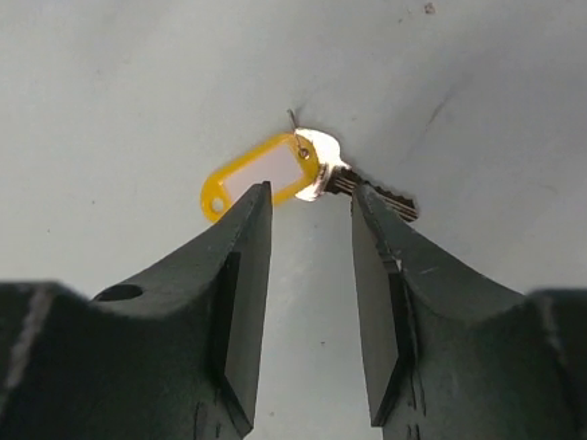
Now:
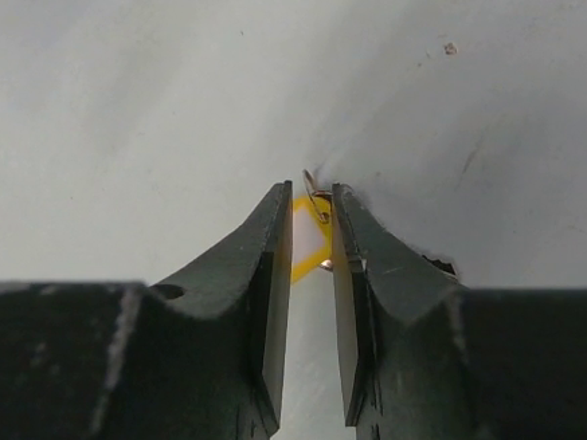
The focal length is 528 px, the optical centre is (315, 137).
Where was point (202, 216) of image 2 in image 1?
[188, 144]
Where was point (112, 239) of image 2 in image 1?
[98, 160]
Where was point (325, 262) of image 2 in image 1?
[301, 193]
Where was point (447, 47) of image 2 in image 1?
[427, 7]
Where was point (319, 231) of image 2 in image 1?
[297, 165]
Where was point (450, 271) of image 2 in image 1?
[410, 206]
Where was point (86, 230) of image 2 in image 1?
[73, 150]
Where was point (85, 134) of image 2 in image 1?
[71, 58]
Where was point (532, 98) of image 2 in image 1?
[497, 61]
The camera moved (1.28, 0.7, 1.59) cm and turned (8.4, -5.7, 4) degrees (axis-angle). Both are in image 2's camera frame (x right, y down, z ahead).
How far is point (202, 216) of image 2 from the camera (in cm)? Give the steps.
In image 1: (188, 144)
Lens distortion: small
Corrected for the turn = (188, 144) rotated by (-8.4, 5.7, -4) degrees = (245, 228)
Parallax in x = 245 - 202 = 43 px
Pixels from centre = 245 - 315 = -70 px
Depth = (focal length · move right - pixels from centre · move ahead) / parallax = (528 · 1.28 - (-70) · 1.59) / 43 = (675.84 - (-111.3)) / 43 = 787.14 / 43 = 18.3 cm
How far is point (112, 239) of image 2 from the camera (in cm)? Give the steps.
In image 1: (98, 160)
Lens distortion: small
Corrected for the turn = (98, 160) rotated by (-8.4, 5.7, -4) degrees = (158, 250)
Parallax in x = 158 - 112 = 46 px
Pixels from centre = 158 - 315 = -157 px
Depth = (focal length · move right - pixels from centre · move ahead) / parallax = (528 · 1.28 - (-157) · 1.59) / 46 = (675.84 - (-249.63)) / 46 = 925.47 / 46 = 20.1 cm
